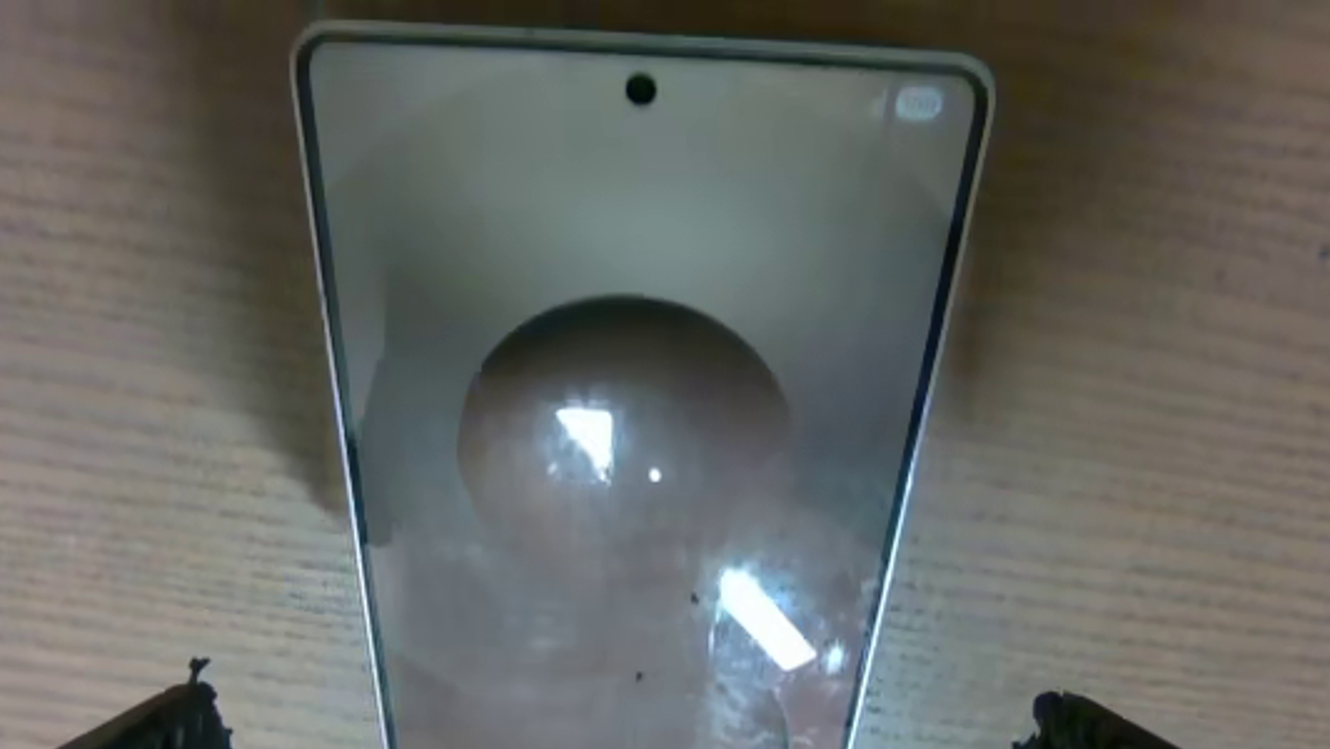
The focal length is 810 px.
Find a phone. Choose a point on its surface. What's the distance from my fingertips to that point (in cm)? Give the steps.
Where the fingertips would meet: pixel (642, 738), depth ≈ 9.5 cm
Phone: pixel (640, 220), depth ≈ 9.6 cm
Ahead = object depth - fingertip depth = 9.6 - 9.5 = 0.1 cm
Right of the fingertips ≈ 0.0 cm
Down from the fingertips ≈ -6.1 cm
Total distance = √(ahead² + right² + down²) = √(0.1² + 0.0² + (-6.1)²) = 6.1 cm
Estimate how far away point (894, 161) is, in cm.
9.3
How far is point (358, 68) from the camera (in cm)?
8.8
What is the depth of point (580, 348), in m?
0.103
